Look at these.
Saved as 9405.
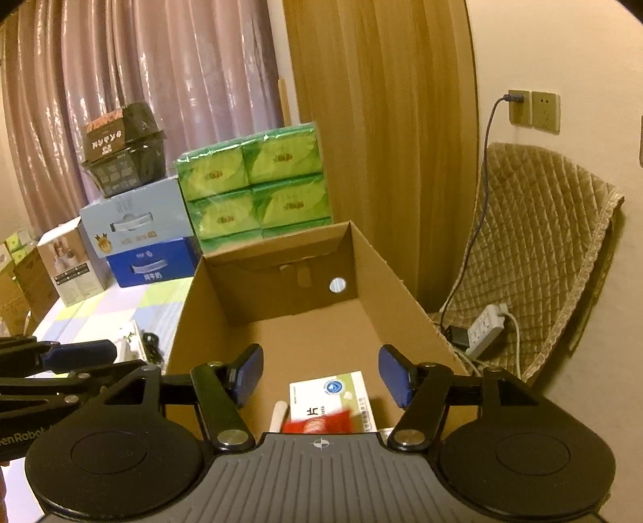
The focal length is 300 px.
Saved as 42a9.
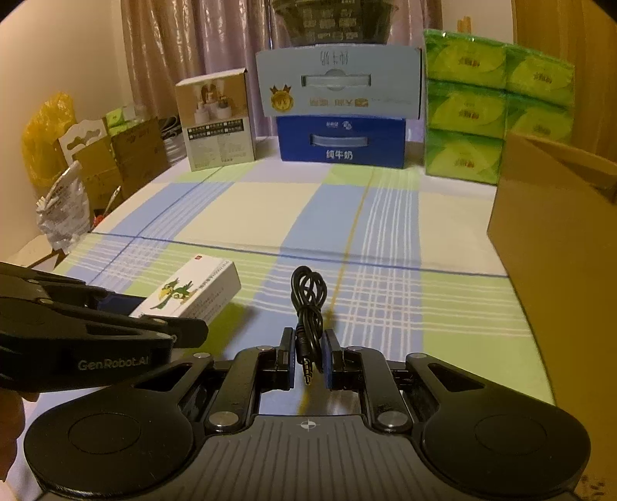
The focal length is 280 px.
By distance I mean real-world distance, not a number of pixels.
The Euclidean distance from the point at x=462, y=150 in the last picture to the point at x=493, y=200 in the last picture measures 9.5cm.
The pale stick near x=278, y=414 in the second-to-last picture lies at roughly 30.6cm from the camera.
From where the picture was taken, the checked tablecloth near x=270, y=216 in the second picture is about 36.0cm away.
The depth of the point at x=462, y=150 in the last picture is 38.7cm.
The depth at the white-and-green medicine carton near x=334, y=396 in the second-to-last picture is 26.5cm.
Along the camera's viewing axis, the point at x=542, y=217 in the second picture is 17.2cm out.
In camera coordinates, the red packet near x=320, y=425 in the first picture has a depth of 21.3cm.
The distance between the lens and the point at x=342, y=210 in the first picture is 78.5cm.
